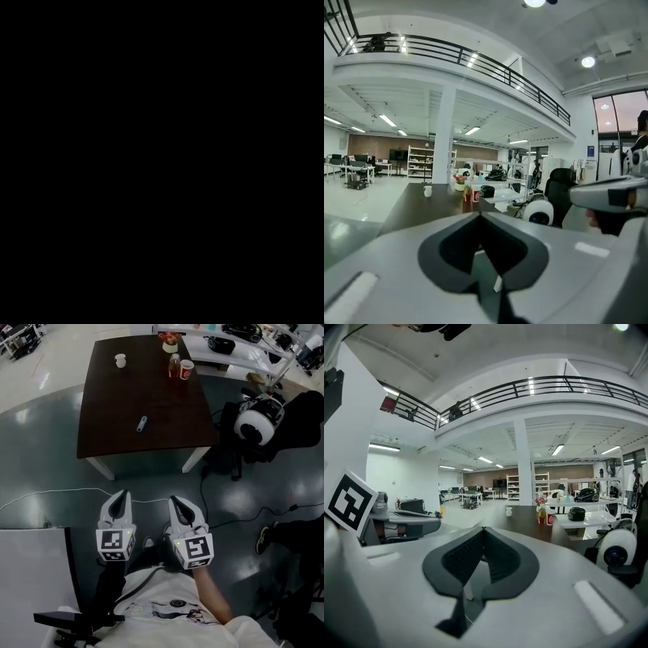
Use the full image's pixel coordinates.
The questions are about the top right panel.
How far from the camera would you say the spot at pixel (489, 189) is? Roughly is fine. 222 cm
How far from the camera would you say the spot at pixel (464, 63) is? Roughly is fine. 180 cm
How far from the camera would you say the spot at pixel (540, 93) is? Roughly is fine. 316 cm
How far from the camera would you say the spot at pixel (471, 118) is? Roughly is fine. 342 cm
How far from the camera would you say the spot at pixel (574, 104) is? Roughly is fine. 406 cm
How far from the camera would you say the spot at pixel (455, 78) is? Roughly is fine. 150 cm
